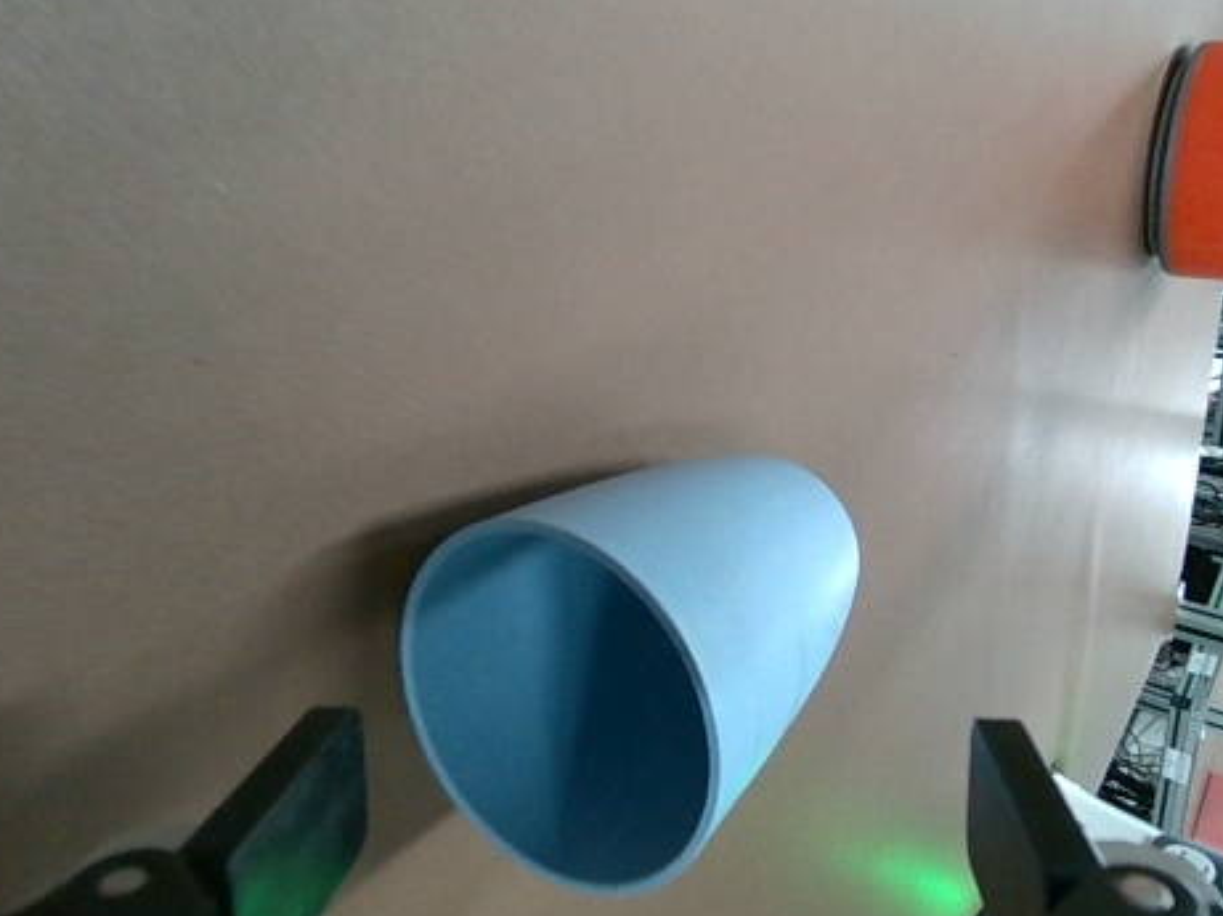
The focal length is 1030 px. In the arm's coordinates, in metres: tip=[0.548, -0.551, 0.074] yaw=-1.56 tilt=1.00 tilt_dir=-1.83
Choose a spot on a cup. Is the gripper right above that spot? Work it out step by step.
Cup: at (699, 614)
Going straight down, the gripper lands at: (349, 634)
Gap right in the picture ≈ 0.026 m
Gap up in the picture ≈ 0.013 m
Picture right, in the arm's axes = (cos(yaw), sin(yaw)) = (cos(-1.56), sin(-1.56)) = (0.011, -1.000)
Picture up, in the arm's axes = (-sin(yaw), cos(yaw)) = (1.000, 0.011)
Move = gap right × picture right + gap up × picture up = 0.026 × (0.011, -1.000) + 0.013 × (1.000, 0.011) = (0.013, -0.026) m
Target = tip + move = (0.548, -0.551) + (0.013, -0.026) = (0.561, -0.577) m
Distance to move = √(0.013² + (-0.026)²) = 0.029 m
Lined up (within 0.02 m)? 0.029 ≥ 0.02, so no
